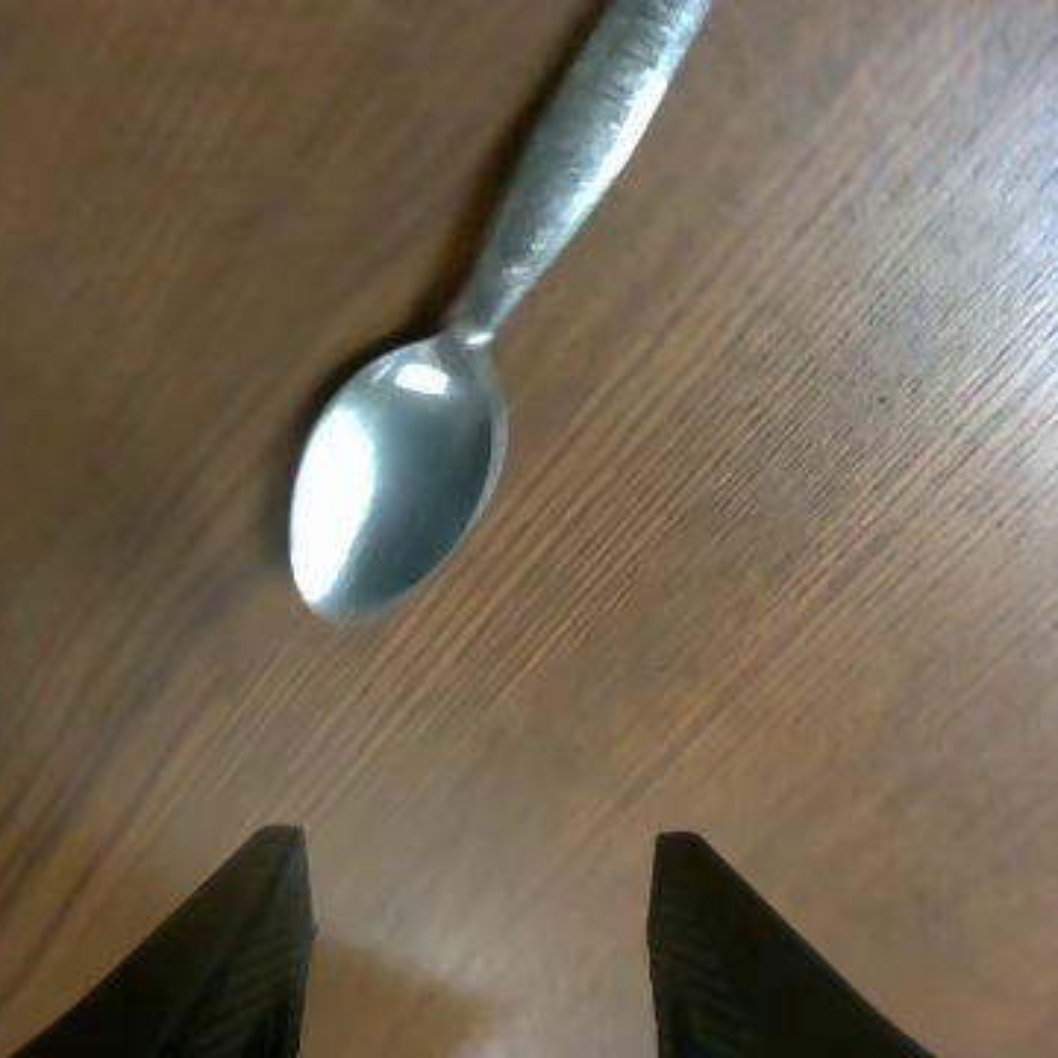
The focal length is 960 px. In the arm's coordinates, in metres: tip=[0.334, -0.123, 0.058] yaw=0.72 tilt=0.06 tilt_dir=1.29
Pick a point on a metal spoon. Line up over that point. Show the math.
Metal spoon: at (401, 459)
Spot straight below the gripper: (450, 575)
Offset right in the image ≈ -0.008 m
Offset up in the image ≈ 0.021 m
Image right, in the arm's axes = (cos(yaw), sin(yaw)) = (cos(0.72), sin(0.72)) = (0.752, 0.659)
Image up, in the arm's axes = (-sin(yaw), cos(yaw)) = (-0.659, 0.752)
Move = offset right × image right + offset up × image up = -0.008 × (0.752, 0.659) + 0.021 × (-0.659, 0.752) = (-0.020, 0.011) m
Goal = tip + move = (0.334, -0.123) + (-0.020, 0.011) = (0.314, -0.112) m
Distance to move = √((-0.020)² + 0.011²) = 0.023 m
Lined up to begin with (within 0.02 m)? 0.023 ≥ 0.02, so no
